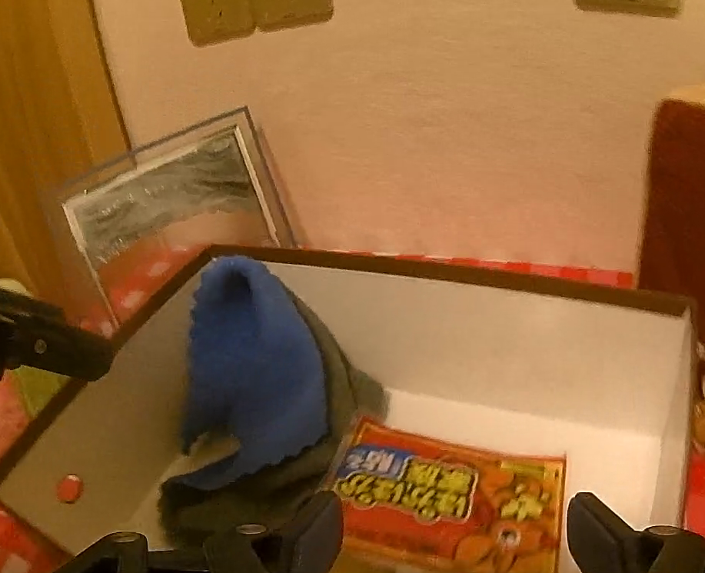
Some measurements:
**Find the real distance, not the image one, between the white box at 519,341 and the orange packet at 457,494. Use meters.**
0.101 metres

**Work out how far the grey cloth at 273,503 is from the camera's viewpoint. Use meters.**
0.331 metres

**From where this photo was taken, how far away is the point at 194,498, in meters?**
0.356 metres

